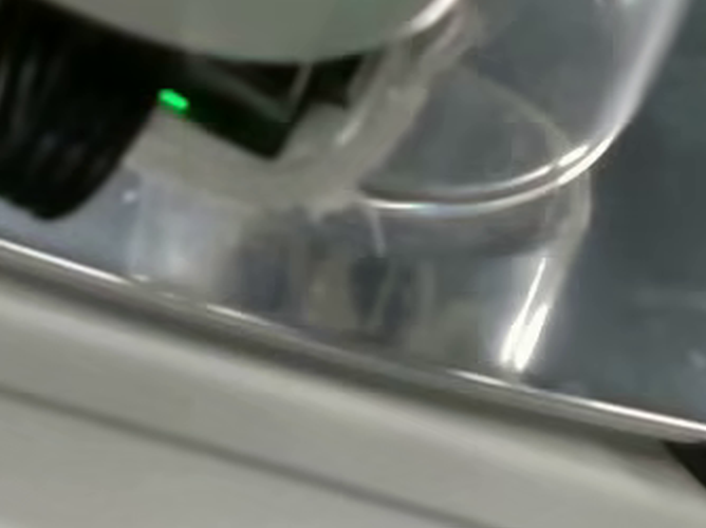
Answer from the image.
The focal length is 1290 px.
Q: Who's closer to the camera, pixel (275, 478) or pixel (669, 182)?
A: pixel (275, 478)
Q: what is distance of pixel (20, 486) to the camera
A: 14.8cm
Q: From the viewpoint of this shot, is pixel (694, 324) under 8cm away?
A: no
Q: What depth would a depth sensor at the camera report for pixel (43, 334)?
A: 16.2cm
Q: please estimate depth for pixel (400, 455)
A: 16.0cm
